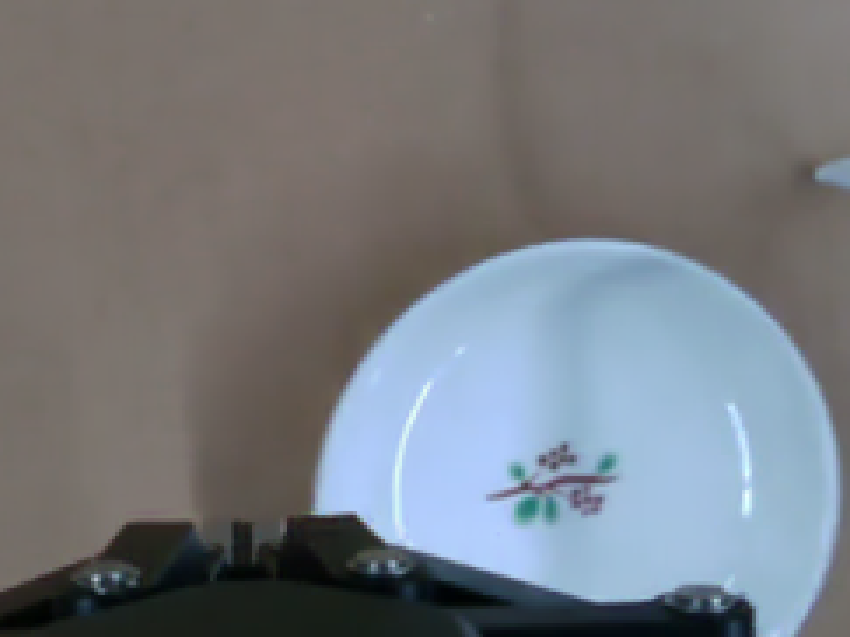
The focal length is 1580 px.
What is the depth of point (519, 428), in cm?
30.9
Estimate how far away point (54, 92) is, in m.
0.299
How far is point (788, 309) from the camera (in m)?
0.321
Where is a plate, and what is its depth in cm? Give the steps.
Position in the image: (582, 435)
Endpoints: (375, 344), (839, 500)
Size in pixels = √((839 - 375)² + (500 - 344)²) = 490 px
Actual size ≈ 9.6 cm
Depth = focal length · actual size / size in pixels = 1580 · 9.6 / 490 = 31.0 cm
